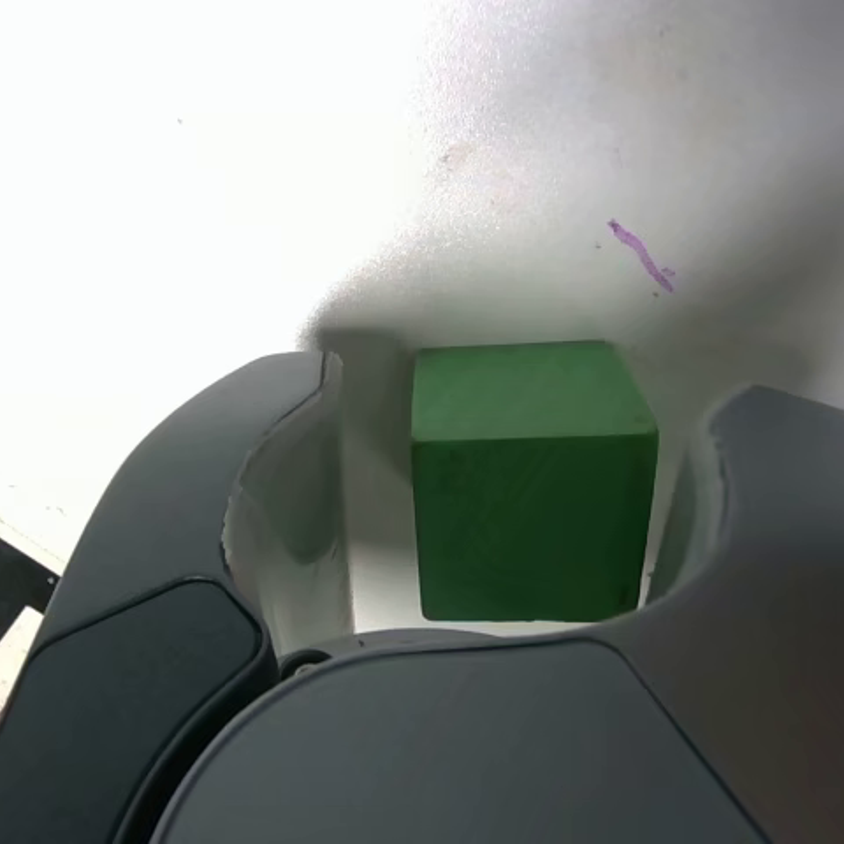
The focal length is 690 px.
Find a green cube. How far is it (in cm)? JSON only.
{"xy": [537, 484], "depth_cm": 11.5}
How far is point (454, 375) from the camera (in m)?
0.135
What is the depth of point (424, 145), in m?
0.129
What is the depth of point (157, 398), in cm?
16.3
